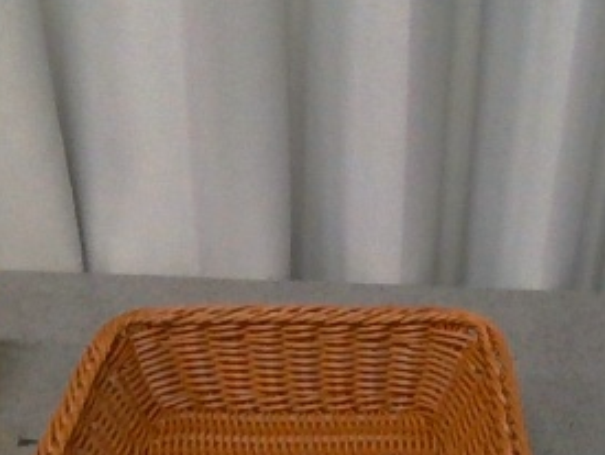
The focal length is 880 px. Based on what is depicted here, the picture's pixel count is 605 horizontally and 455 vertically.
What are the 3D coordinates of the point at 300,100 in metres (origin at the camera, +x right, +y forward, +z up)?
(-0.001, 0.681, 0.097)

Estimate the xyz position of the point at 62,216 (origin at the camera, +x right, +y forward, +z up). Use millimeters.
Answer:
(-197, 730, 8)

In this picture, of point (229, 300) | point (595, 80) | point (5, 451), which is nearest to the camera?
point (5, 451)

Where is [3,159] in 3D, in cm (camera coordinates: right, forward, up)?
(-23.3, 69.7, 5.2)

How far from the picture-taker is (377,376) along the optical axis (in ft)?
1.771

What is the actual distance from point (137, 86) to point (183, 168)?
71 millimetres

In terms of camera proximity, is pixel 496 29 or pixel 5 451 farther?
pixel 496 29

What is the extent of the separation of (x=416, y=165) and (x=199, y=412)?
0.855ft

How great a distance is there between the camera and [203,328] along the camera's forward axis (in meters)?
0.540

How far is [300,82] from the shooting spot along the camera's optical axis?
0.676 meters

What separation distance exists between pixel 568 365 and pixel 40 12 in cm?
45.8

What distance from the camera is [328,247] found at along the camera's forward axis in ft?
2.411

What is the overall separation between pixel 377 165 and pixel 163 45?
182mm

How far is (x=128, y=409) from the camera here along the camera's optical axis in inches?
20.18

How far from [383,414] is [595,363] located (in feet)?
0.581

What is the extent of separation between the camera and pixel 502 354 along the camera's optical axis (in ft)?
1.591

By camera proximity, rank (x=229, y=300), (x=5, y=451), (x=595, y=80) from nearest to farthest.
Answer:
(x=5, y=451)
(x=595, y=80)
(x=229, y=300)

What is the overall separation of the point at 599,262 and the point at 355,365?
0.955 ft

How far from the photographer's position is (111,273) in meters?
0.749

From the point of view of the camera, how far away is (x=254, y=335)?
1.767 feet

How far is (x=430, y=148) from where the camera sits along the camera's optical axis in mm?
679
